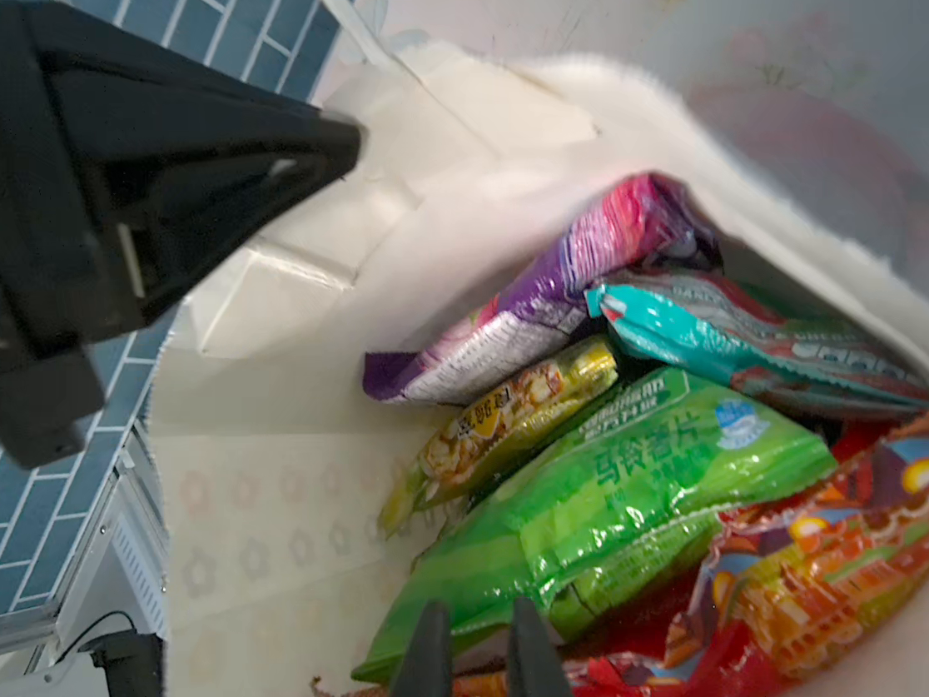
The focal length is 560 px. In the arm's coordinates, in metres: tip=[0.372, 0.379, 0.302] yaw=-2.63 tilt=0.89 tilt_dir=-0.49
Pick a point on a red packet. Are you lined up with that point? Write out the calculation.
Red packet: pixel (824, 564)
Going straight down, the gripper lands at: (624, 557)
Offset right in the image ≈ 0.051 m
Offset up in the image ≈ 0.003 m
Image right, in the arm's axes = (cos(yaw), sin(yaw)) = (cos(-2.63), sin(-2.63)) = (-0.872, -0.490)
Image up, in the arm's axes = (-sin(yaw), cos(yaw)) = (0.490, -0.872)
Move = offset right * image right + offset up * image up = 0.051 * (-0.872, -0.490) + 0.003 * (0.490, -0.872) = (-0.043, -0.028) m
Target = tip + move = (0.372, 0.379) + (-0.043, -0.028) = (0.329, 0.351) m
Length of the move = sqrt((-0.043)^2 + (-0.028)^2) = 0.051 m
Lined up (within 0.02 m)? 0.051 >= 0.02, so no
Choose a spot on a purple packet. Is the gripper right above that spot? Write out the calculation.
Purple packet: pixel (564, 278)
Going straight down, the gripper lands at: (624, 557)
Offset right in the image ≈ -0.022 m
Offset up in the image ≈ 0.088 m
Image right, in the arm's axes = (cos(yaw), sin(yaw)) = (cos(-2.63), sin(-2.63)) = (-0.872, -0.490)
Image up, in the arm's axes = (-sin(yaw), cos(yaw)) = (0.490, -0.872)
Move = offset right * image right + offset up * image up = -0.022 * (-0.872, -0.490) + 0.088 * (0.490, -0.872) = (0.062, -0.066) m
Target = tip + move = (0.372, 0.379) + (0.062, -0.066) = (0.434, 0.313) m
Length of the move = sqrt(0.062^2 + (-0.066)^2) = 0.091 m
Lined up (within 0.02 m)? 0.091 >= 0.02, so no
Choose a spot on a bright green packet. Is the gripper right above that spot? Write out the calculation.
Bright green packet: pixel (608, 503)
Going straight down, the gripper lands at: (624, 557)
Offset right in the image ≈ -0.003 m
Offset up in the image ≈ 0.014 m
Image right, in the arm's axes = (cos(yaw), sin(yaw)) = (cos(-2.63), sin(-2.63)) = (-0.872, -0.490)
Image up, in the arm's axes = (-sin(yaw), cos(yaw)) = (0.490, -0.872)
Move = offset right * image right + offset up * image up = -0.003 * (-0.872, -0.490) + 0.014 * (0.490, -0.872) = (0.009, -0.011) m
Target = tip + move = (0.372, 0.379) + (0.009, -0.011) = (0.381, 0.368) m
Length of the move = sqrt(0.009^2 + (-0.011)^2) = 0.014 m
Lined up (within 0.02 m)? 0.014 < 0.02, so yes
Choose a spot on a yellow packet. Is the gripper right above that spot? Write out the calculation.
Yellow packet: pixel (504, 415)
Going straight down, the gripper lands at: (624, 557)
Offset right in the image ≈ -0.062 m
Offset up in the image ≈ 0.043 m
Image right, in the arm's axes = (cos(yaw), sin(yaw)) = (cos(-2.63), sin(-2.63)) = (-0.872, -0.490)
Image up, in the arm's axes = (-sin(yaw), cos(yaw)) = (0.490, -0.872)
Move = offset right * image right + offset up * image up = -0.062 * (-0.872, -0.490) + 0.043 * (0.490, -0.872) = (0.075, -0.007) m
Target = tip + move = (0.372, 0.379) + (0.075, -0.007) = (0.447, 0.372) m
Length of the move = sqrt(0.075^2 + (-0.007)^2) = 0.075 m
Lined up (within 0.02 m)? 0.075 >= 0.02, so no
